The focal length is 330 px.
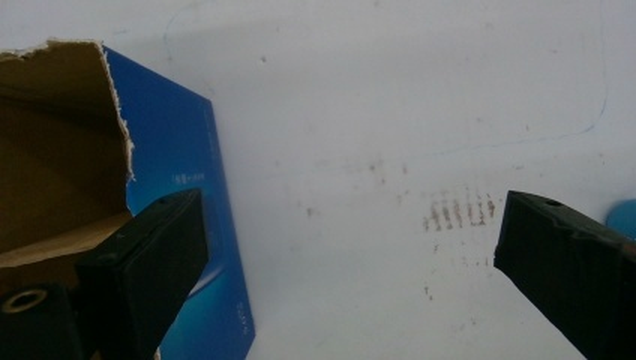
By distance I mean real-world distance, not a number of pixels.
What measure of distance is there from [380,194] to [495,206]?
0.116m

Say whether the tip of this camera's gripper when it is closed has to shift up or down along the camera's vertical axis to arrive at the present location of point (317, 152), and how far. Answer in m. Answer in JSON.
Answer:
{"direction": "up", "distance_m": 0.036}

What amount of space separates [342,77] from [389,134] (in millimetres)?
72

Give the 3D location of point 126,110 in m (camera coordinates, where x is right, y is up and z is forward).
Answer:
(-0.103, 0.038, 0.174)

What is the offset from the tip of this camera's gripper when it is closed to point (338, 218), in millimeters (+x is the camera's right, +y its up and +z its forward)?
(10, -30, 215)

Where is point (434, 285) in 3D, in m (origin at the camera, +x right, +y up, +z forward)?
(0.119, -0.108, 0.333)

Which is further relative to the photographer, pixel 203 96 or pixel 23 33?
pixel 23 33

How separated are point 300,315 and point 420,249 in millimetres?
142

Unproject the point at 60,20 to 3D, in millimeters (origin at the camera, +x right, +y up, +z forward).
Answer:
(-256, 159, 321)

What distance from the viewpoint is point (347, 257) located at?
33.3cm

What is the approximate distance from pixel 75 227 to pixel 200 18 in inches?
8.57

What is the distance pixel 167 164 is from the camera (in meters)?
0.211

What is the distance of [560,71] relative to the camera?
0.310 meters

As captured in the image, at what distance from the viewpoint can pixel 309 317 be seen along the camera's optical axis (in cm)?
34.0

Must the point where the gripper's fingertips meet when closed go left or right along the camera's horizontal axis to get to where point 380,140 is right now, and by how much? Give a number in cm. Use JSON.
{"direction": "right", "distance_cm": 5.1}

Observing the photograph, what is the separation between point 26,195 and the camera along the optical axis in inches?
8.38

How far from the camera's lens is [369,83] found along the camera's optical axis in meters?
0.316

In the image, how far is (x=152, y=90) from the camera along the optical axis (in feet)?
0.680

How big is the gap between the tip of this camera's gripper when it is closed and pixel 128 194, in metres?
0.119

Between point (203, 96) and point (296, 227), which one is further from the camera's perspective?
point (296, 227)

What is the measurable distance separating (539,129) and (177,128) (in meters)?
0.328

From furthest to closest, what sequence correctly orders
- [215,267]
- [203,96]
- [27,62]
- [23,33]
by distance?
[23,33], [203,96], [215,267], [27,62]

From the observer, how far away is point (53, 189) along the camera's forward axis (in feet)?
0.768

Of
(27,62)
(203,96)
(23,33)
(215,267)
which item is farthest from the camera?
(23,33)

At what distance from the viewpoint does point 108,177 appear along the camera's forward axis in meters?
0.294

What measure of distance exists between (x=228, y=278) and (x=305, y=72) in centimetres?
20.7
